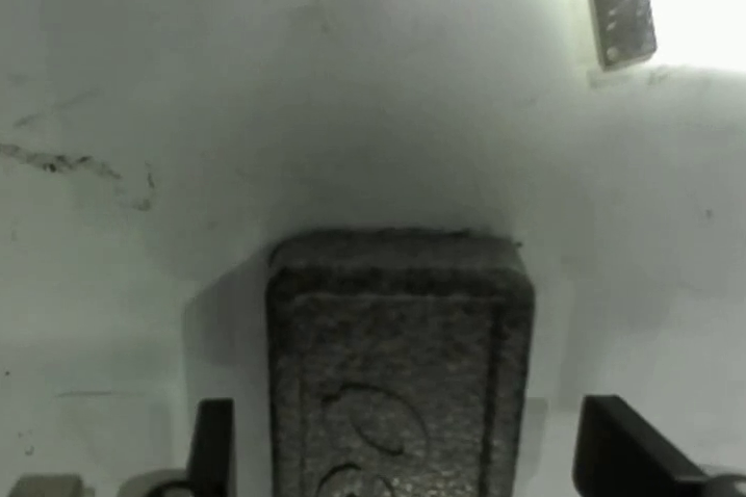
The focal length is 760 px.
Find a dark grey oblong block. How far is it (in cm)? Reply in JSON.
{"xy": [397, 345], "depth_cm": 14.9}
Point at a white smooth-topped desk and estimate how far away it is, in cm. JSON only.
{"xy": [704, 273], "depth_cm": 16.0}
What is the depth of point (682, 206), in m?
0.16
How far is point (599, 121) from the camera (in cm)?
15.4
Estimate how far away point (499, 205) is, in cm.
16.2
